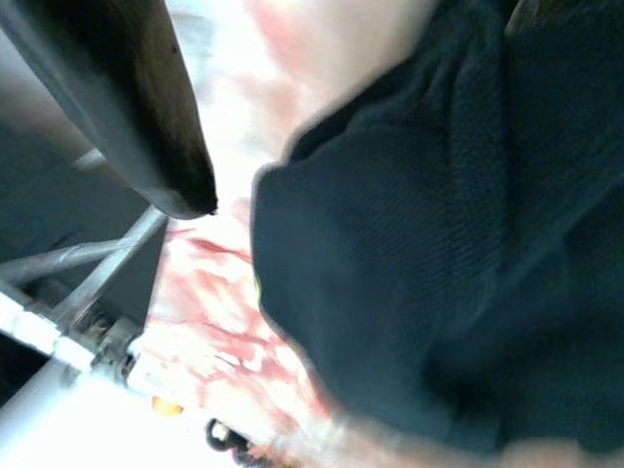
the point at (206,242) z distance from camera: 27 cm
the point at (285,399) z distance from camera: 41 cm
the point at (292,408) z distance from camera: 42 cm
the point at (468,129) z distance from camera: 6 cm
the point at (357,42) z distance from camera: 14 cm
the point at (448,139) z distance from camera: 6 cm
